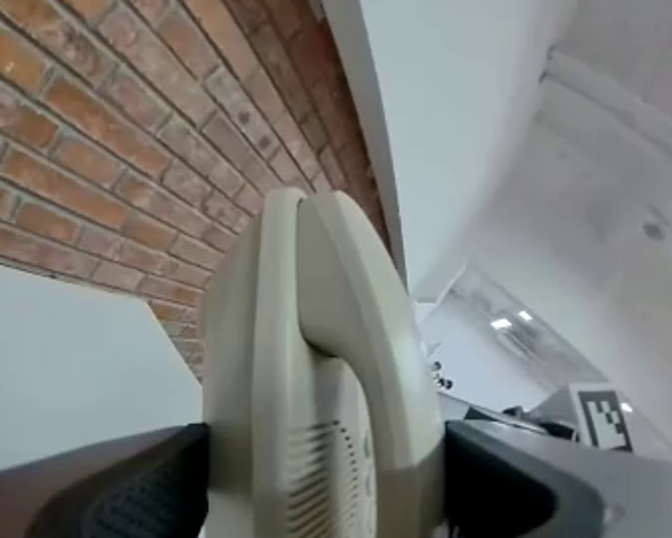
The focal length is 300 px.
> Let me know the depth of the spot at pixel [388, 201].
112.0 centimeters
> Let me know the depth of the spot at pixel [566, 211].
267.8 centimeters
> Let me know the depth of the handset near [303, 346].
9.8 centimeters
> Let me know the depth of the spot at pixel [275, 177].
72.6 centimeters
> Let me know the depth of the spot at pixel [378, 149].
80.9 centimeters
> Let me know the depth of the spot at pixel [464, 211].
214.3 centimeters
